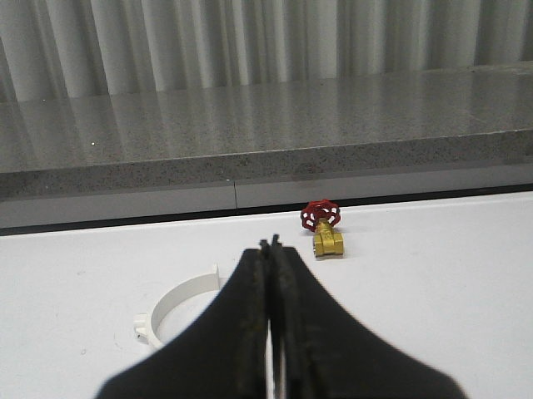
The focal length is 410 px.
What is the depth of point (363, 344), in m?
0.07
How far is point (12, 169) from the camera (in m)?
0.57
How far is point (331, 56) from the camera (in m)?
1.10
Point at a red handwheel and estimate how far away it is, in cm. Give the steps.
Position in the image: (326, 209)
Edges: (302, 218), (339, 211)
Size in the image = sqrt((339 - 302)^2 + (218 - 211)^2) = 38 px
Real size: about 4.9 cm
Distance = focal length * real size / size in the image = 410 * 4.9 / 38 = 52.9 cm
